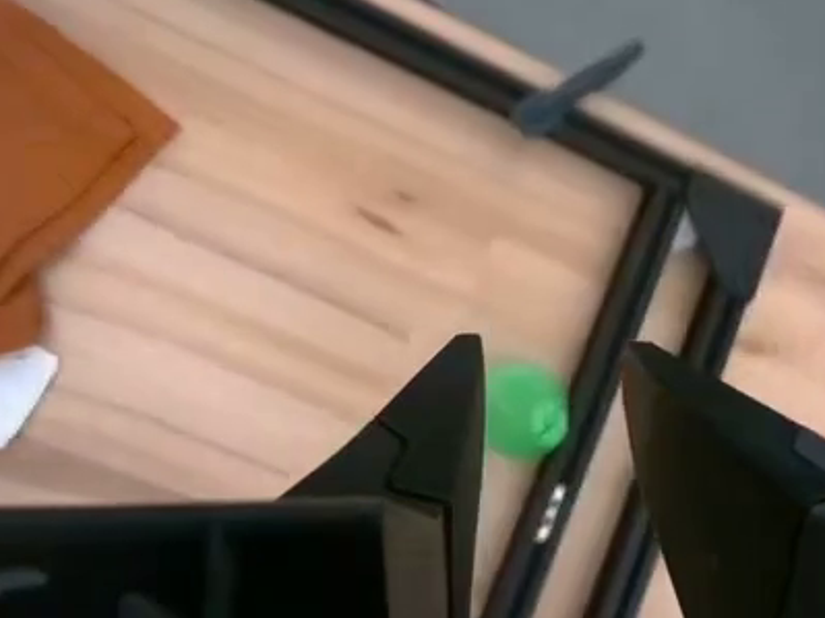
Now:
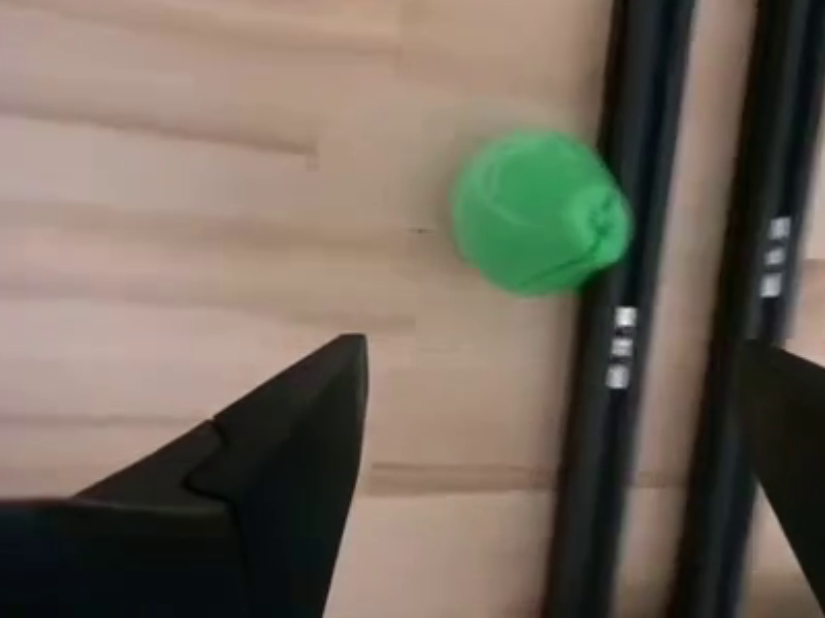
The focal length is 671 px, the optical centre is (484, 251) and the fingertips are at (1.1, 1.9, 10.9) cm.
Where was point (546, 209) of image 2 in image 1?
[522, 407]
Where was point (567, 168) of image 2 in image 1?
[540, 387]
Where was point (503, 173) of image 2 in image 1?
[506, 381]
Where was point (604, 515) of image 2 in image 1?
out of view
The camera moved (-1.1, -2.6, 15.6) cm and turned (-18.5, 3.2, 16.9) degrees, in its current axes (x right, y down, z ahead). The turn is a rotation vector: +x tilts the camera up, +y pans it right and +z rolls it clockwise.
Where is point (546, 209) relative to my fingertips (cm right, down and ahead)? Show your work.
In image 1: (522, 407)
Lens distortion: small
Without the rotation = (522, 407) rotated by (18.5, -3.2, -16.9) degrees = (496, 178)
Disparity in x = 496 − 546 = -50 px
Pixels from centre = 496 − 484 = 12 px
Depth = (focal length × move right − pixels from centre × move ahead) ÷ disparity = (671 × (-1.1) − 12 × 15.6) ÷ (-50) = (-738.1 − 187.2) ÷ (-50) = -925.3 ÷ (-50) = 18.5 cm
Right of the camera = (x − centre x) × depth ÷ focal length = (546 − 484) × 18.5 ÷ 671 = 1.7 cm
Down from the camera = (y − centre y) × depth ÷ focal length = (209 − 251) × 18.5 ÷ 671 = -1.2 cm
Offset = (right, down, depth) − fingertips = (1.7, -1.2, 18.5) − (1.1, 1.9, 10.9) = (0.6, -3.1, 7.6) cm
Between the fingers? no
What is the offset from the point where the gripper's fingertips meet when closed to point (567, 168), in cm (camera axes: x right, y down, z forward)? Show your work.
In image 1: (540, 387)
Lens distortion: small
Without the rotation = (540, 387) rotated by (18.5, -3.2, -16.9) degrees = (507, 155)
Disparity in x = 507 − 567 = -60 px
Pixels from centre = 507 − 484 = 23 px
Depth = (focal length × move right − pixels from centre × move ahead) ÷ disparity = (671 × (-1.1) − 23 × 15.6) ÷ (-60) = (-738.1 − 358.8) ÷ (-60) = -1096.9 ÷ (-60) = 18.3 cm
Right of the camera = (x − centre x) × depth ÷ focal length = (567 − 484) × 18.3 ÷ 671 = 2.3 cm
Down from the camera = (y − centre y) × depth ÷ focal length = (168 − 251) × 18.3 ÷ 671 = -2.3 cm
Offset = (right, down, depth) − fingertips = (2.3, -2.3, 18.3) − (1.1, 1.9, 10.9) = (1.2, -4.2, 7.4) cm
Between the fingers? no
